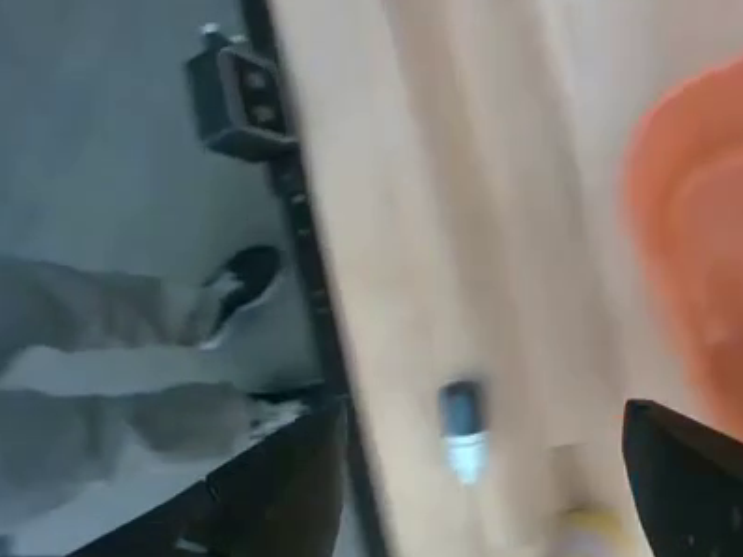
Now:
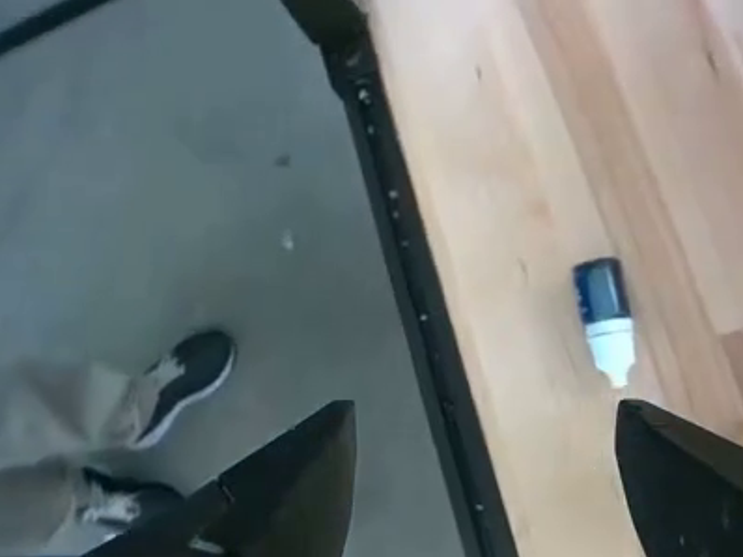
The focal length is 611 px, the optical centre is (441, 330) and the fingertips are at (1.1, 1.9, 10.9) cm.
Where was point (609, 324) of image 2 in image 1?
[462, 439]
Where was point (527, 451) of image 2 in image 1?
[415, 508]
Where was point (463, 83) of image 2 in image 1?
[374, 201]
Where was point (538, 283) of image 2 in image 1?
[418, 388]
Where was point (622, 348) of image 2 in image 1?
[471, 456]
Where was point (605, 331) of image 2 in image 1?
[458, 444]
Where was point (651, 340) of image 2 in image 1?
[496, 447]
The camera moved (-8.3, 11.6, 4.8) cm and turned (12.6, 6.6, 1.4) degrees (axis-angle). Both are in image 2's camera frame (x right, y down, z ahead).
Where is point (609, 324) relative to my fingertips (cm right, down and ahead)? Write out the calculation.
Match in image 1: (462, 439)
Lens distortion: small
Without the rotation = (462, 439) rotated by (-12.6, -6.6, -1.4) degrees = (395, 587)
Parallax in y = 587 − 324 = 263 px
Pixels from centre = 587 − 330 = 257 px
Depth = (focal length × move down − pixels from centre × move ahead) / parallax = (611 × 11.6 − 257 × 4.8) / 263 = (7087.6 − 1233.6) / 263 = 5854 / 263 = 22.3 cm
Right of the camera = (x − centre x) × depth / focal length = (609 − 441) × 22.3 / 611 = 6.1 cm
Down from the camera = (y − centre y) × depth / focal length = (324 − 330) × 22.3 / 611 = -0.2 cm
Offset = (right, down, depth) − fingertips = (6.1, -0.2, 22.3) − (1.1, 1.9, 10.9) = (5.0, -2.1, 11.4) cm
Would the fingertips close on that exact spot? no
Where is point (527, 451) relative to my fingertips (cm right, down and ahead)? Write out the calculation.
Match in image 1: (415, 508)
Lens distortion: small
Without the rotation = (415, 508) rotated by (-12.6, -6.6, -1.4) degrees = (344, 671)
Parallax in y = 671 − 451 = 220 px
Pixels from centre = 671 − 330 = 341 px
Depth = (focal length × move down − pixels from centre × move ahead) / parallax = (611 × 11.6 − 341 × 4.8) / 220 = (7087.6 − 1636.8) / 220 = 5450.8 / 220 = 24.8 cm
Right of the camera = (x − centre x) × depth / focal length = (527 − 441) × 24.8 / 611 = 3.5 cm
Down from the camera = (y − centre y) × depth / focal length = (451 − 330) × 24.8 / 611 = 4.9 cm
Offset = (right, down, depth) − fingertips = (3.5, 4.9, 24.8) − (1.1, 1.9, 10.9) = (2.4, 3.0, 13.9) cm
Would the fingertips close on that exact spot? no
